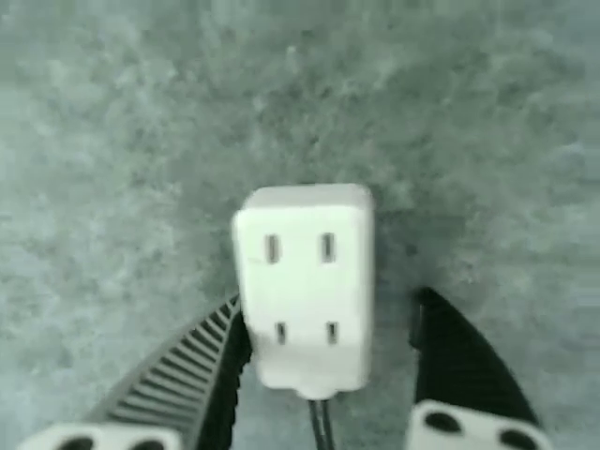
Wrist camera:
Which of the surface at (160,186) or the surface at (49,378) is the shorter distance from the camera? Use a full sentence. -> Between the surface at (160,186) and the surface at (49,378), the lens is nearest to the surface at (160,186).
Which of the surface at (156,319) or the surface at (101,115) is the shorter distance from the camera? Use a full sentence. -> Between the surface at (156,319) and the surface at (101,115), the lens is nearest to the surface at (101,115).
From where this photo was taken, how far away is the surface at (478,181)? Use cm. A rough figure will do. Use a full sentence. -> The distance between the lens and the surface at (478,181) is 11 cm.
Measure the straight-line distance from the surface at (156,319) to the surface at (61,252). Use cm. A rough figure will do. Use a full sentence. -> The Euclidean distance from the surface at (156,319) to the surface at (61,252) measures 3 cm.
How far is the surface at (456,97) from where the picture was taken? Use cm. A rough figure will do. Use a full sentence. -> The camera sees the surface at (456,97) at a depth of 10 cm.
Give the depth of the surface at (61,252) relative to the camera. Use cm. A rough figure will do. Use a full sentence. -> The range from the camera to the surface at (61,252) is 11 cm.
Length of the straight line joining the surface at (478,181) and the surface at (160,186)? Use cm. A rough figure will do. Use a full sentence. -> The vector from the surface at (478,181) to the surface at (160,186) has a length of 8 cm.
